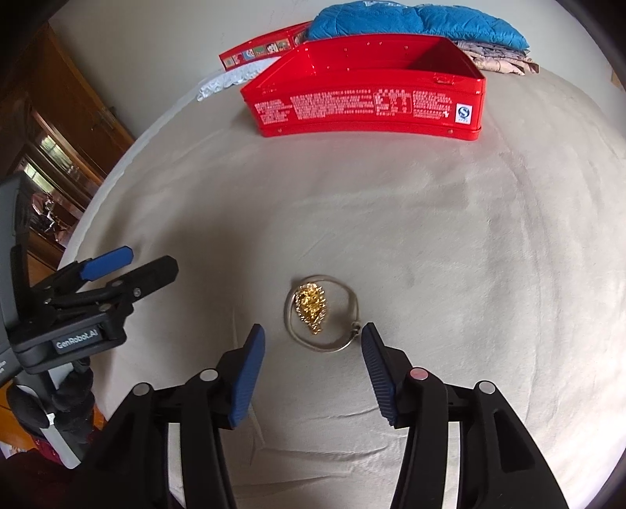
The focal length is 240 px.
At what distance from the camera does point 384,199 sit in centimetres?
16.6

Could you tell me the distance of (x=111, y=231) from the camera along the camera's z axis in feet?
0.96

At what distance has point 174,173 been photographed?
0.953 ft

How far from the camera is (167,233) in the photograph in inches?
8.86

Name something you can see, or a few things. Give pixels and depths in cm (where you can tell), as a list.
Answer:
- big red tin (367, 102): 18.0 cm
- blue blanket (414, 19)
- cream bed cover (449, 243): 13.8 cm
- silver bangle (321, 313)

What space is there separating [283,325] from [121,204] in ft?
1.33

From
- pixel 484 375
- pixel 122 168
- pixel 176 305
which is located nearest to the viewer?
pixel 484 375

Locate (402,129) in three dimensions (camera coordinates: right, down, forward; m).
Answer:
(0.087, -0.132, 0.194)

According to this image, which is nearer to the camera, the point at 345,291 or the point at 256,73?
the point at 345,291

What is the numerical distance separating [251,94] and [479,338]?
28.7 cm

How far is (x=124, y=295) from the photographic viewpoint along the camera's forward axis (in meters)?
0.10

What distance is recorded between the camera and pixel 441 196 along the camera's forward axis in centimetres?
15.4

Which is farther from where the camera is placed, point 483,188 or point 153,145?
point 153,145

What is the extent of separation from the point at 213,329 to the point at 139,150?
0.60 meters

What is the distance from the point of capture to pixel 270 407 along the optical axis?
124mm

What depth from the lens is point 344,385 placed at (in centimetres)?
12.0

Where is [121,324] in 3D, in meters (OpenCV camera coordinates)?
(-0.094, 0.029, 0.088)

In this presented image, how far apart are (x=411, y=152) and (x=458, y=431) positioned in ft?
0.69
